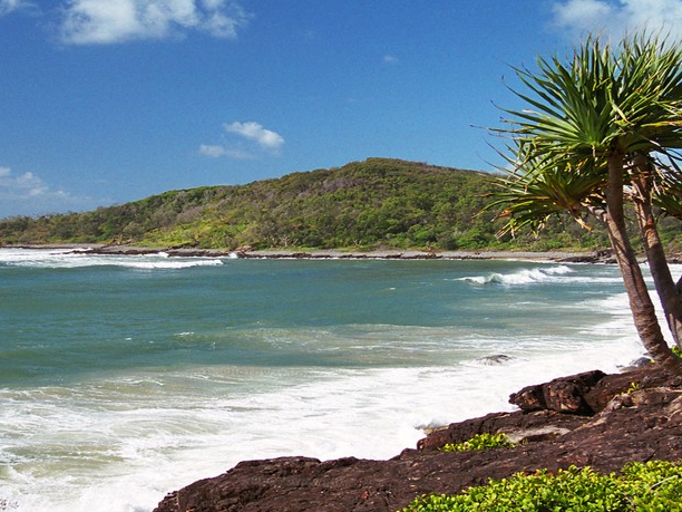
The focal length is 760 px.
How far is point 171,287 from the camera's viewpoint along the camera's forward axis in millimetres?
42332

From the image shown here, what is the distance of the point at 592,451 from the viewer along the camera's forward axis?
21.1 feet

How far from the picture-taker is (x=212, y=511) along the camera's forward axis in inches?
257

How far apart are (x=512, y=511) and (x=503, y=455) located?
234 centimetres

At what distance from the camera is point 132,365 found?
16983 millimetres

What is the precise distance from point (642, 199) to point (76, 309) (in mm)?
25566

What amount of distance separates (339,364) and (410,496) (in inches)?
427

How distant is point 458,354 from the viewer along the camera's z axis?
58.0ft

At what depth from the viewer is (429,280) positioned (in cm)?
4581

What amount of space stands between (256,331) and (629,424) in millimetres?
16623

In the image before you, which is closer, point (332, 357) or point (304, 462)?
point (304, 462)

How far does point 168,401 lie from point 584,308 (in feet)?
62.4

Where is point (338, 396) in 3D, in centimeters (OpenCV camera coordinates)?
(-5, 244, 1319)

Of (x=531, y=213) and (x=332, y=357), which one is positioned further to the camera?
(x=332, y=357)

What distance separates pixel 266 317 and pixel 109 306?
26.6 ft

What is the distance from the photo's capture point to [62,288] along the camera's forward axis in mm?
41264

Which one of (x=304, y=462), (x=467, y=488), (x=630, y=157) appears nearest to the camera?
(x=467, y=488)

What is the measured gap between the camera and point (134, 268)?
63716 millimetres

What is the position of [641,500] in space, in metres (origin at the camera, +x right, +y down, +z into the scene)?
(1.73, 1.41, 4.43)

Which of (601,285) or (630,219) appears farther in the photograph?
(601,285)

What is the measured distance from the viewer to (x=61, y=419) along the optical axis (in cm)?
1176

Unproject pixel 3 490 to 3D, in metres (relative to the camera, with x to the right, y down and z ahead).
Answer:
(-3.84, 2.67, 8.53)

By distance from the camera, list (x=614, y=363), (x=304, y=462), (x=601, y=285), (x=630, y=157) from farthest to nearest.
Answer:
(x=601, y=285), (x=614, y=363), (x=630, y=157), (x=304, y=462)
